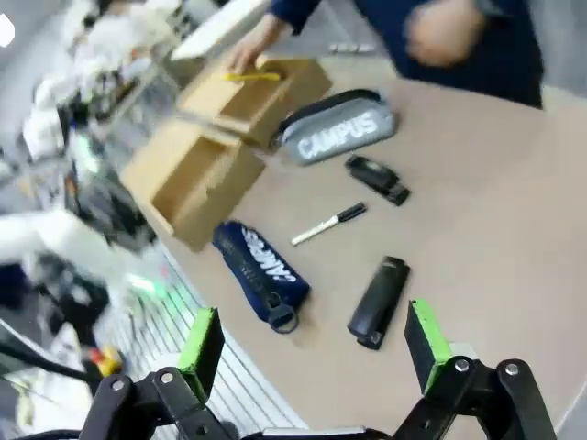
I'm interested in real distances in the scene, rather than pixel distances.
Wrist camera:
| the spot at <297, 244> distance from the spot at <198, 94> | 22.9 in |
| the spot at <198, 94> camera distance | 34.5 in |
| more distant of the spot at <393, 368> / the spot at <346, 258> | the spot at <346, 258> |
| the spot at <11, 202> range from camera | 121.5 in |
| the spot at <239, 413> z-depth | 23.6 in |
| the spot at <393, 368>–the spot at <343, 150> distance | 15.4 in |
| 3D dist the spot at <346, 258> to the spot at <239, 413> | 15.5 in |
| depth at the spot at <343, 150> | 23.8 in |
